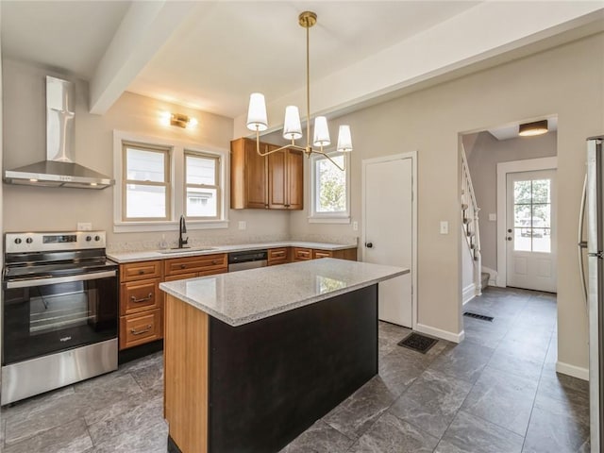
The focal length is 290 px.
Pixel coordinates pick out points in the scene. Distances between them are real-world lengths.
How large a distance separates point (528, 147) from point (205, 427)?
237 inches

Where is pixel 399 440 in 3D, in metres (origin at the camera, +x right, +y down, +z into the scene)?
(0.59, 1.28, 1.75)

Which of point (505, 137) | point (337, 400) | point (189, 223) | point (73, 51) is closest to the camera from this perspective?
point (337, 400)

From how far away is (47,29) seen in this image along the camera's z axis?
2314 millimetres

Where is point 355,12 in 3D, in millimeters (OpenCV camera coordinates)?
(392, -1571, 2146)

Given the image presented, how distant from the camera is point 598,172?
1594mm

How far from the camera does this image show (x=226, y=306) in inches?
51.9

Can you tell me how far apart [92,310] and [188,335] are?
1.56 metres

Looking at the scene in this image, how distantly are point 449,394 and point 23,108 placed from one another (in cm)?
443

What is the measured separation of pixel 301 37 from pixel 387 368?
2942mm

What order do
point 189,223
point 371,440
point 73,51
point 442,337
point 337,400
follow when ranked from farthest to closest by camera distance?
point 189,223 > point 442,337 > point 73,51 > point 337,400 > point 371,440

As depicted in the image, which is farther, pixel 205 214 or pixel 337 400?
pixel 205 214

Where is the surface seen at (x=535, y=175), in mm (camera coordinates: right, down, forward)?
(3934, -866, 4918)

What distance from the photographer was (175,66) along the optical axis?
2883 millimetres

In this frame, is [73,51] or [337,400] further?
[73,51]

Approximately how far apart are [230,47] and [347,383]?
295cm

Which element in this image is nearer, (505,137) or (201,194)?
(201,194)

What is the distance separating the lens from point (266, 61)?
2.82 meters

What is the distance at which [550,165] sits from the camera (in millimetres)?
4703

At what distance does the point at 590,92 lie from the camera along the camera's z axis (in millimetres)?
2264

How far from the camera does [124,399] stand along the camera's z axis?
7.09ft

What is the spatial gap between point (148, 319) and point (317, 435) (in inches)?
76.8

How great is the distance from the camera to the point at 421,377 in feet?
7.95
